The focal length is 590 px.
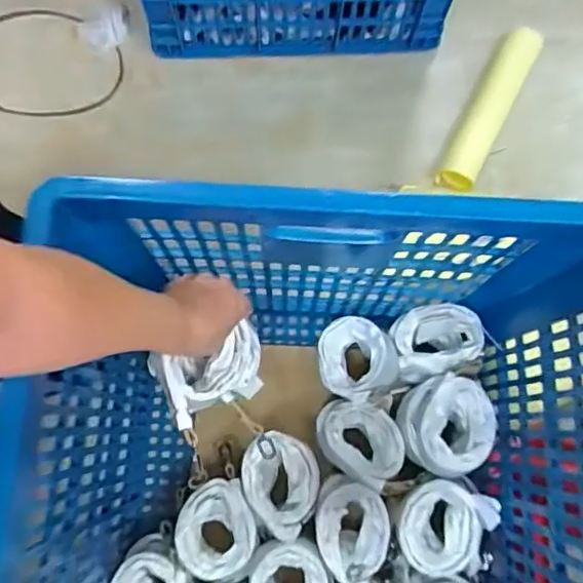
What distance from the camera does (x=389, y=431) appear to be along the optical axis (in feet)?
2.34

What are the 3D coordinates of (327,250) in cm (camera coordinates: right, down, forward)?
(3.4, -3.8, 55.0)

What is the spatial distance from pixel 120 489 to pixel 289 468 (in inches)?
7.77

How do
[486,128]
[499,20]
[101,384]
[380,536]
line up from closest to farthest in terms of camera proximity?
[101,384] → [380,536] → [486,128] → [499,20]

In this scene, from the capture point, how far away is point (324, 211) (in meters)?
0.45

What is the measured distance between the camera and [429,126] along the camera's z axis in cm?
93.2

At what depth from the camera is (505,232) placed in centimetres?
47.4

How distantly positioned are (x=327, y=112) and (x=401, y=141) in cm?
12.7

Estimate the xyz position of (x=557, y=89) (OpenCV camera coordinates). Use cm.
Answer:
(43.8, -33.2, 96.7)

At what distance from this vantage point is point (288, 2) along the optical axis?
2.690 feet

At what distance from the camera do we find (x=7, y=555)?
1.402ft

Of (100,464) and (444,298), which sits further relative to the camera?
(444,298)

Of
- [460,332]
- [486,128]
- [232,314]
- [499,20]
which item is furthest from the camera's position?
[499,20]

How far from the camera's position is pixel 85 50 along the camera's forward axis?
91.8 centimetres

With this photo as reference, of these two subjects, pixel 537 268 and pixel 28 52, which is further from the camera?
pixel 28 52

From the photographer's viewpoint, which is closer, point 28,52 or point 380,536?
point 380,536

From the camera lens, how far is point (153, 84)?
0.93 m

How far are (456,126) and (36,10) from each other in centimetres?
69.3

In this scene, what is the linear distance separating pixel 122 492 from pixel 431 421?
370 millimetres

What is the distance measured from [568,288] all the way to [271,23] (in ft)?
1.86

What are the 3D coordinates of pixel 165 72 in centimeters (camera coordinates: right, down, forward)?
(-19.8, -34.6, 92.7)

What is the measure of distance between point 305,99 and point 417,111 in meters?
0.18

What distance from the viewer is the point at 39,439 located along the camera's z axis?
1.461 ft
